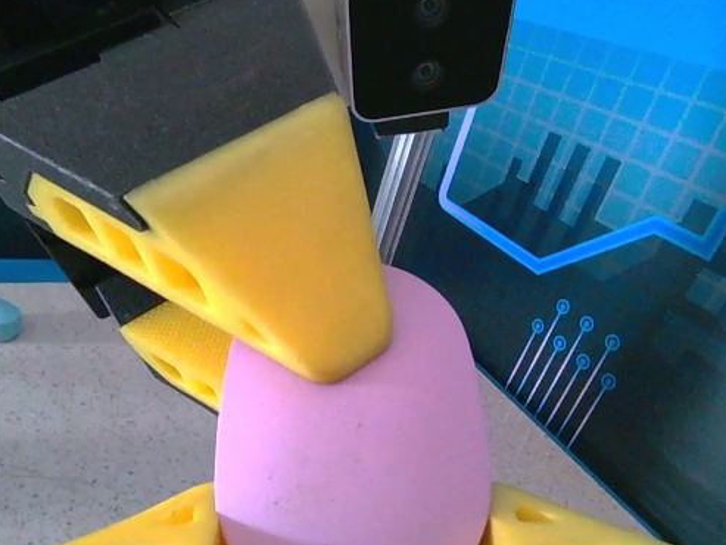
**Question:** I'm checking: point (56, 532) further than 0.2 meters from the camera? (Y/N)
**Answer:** Y

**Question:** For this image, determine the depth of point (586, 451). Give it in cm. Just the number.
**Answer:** 64.5

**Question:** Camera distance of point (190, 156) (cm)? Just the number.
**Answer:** 8.1

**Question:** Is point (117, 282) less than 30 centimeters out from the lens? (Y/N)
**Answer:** Y

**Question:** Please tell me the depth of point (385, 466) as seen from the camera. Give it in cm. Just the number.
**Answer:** 8.0

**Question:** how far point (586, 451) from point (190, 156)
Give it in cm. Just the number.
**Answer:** 66.5

